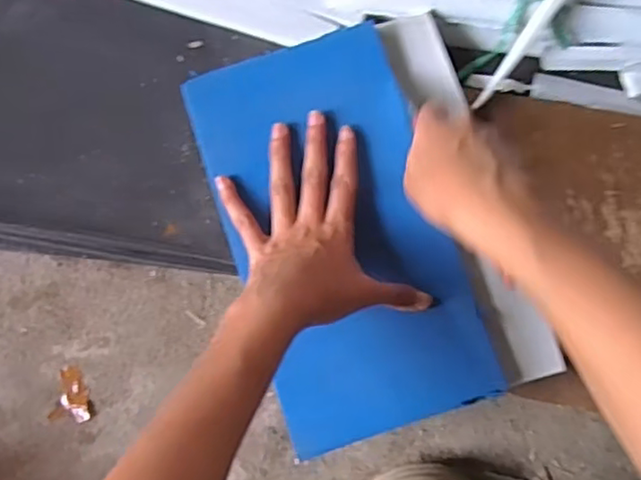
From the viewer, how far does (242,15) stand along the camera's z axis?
516mm

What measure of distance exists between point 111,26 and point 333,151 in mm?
218

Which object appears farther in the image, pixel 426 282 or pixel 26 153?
pixel 26 153

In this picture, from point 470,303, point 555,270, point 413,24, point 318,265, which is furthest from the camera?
point 413,24

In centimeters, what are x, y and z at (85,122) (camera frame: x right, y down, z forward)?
(-18.9, -9.5, 51.7)

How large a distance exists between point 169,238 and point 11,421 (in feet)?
0.676

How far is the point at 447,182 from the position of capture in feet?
1.148

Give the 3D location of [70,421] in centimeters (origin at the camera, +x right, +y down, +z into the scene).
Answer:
(-20.5, 14.9, 53.1)

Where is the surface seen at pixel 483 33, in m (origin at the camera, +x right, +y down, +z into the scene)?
(0.129, -0.164, 0.501)

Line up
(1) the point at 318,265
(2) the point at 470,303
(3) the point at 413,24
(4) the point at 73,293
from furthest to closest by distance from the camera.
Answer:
(4) the point at 73,293 > (3) the point at 413,24 > (2) the point at 470,303 > (1) the point at 318,265

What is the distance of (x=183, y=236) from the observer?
497mm

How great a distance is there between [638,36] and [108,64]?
16.45 inches

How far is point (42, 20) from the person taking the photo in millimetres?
524

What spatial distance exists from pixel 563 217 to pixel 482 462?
20.5cm

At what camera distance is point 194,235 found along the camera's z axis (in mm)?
496

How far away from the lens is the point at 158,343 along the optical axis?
53.8cm

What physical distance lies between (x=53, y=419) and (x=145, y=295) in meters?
0.124

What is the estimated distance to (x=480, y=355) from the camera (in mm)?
436

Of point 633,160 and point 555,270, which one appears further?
point 633,160

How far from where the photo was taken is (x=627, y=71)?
1.582ft

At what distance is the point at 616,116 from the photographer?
482 mm

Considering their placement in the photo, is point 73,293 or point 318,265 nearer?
point 318,265

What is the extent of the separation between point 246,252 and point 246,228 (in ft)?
0.058
